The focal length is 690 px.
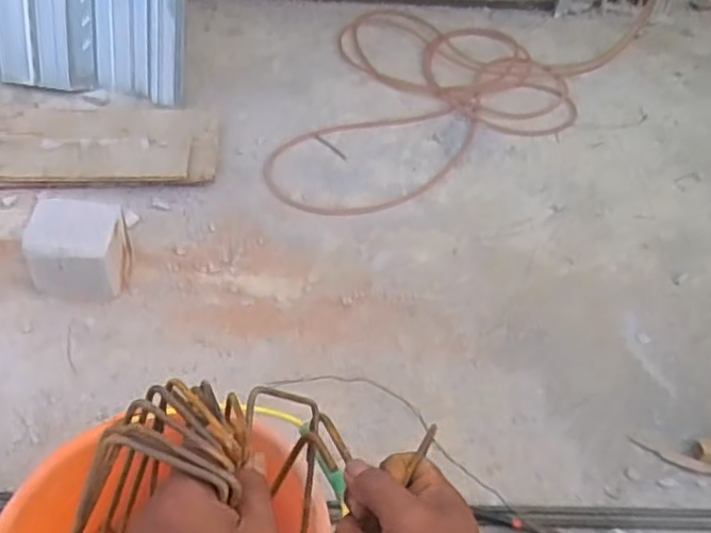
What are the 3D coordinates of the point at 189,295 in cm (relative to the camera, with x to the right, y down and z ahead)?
(-28.4, 4.9, 118.4)

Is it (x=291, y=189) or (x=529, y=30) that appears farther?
(x=529, y=30)

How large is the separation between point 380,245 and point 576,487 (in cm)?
55.9

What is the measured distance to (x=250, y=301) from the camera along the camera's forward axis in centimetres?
117.6

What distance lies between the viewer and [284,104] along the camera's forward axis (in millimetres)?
1588

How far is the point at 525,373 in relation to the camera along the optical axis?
1103 mm

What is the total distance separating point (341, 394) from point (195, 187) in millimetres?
574

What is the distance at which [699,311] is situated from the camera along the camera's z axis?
1232mm

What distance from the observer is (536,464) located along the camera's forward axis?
995mm

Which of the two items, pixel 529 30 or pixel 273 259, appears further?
pixel 529 30

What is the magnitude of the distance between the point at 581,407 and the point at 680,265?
489 millimetres

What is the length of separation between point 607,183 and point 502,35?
26.03 inches

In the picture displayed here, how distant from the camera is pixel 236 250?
4.158 ft

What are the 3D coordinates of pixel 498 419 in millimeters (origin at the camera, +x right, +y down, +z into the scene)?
(217, 232, 1039)

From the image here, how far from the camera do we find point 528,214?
1404 mm

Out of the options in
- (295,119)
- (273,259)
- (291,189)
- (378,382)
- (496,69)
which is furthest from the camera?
(496,69)

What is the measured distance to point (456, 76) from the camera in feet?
5.72

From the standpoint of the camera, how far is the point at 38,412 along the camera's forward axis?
1.02 m

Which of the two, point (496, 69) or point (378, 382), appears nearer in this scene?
point (378, 382)

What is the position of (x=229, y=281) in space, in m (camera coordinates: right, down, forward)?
(-0.222, 0.026, 1.210)

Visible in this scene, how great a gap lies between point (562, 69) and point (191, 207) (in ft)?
3.61

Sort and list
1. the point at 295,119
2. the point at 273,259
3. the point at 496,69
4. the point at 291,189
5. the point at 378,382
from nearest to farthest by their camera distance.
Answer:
the point at 378,382 → the point at 273,259 → the point at 291,189 → the point at 295,119 → the point at 496,69

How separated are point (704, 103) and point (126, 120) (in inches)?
58.43
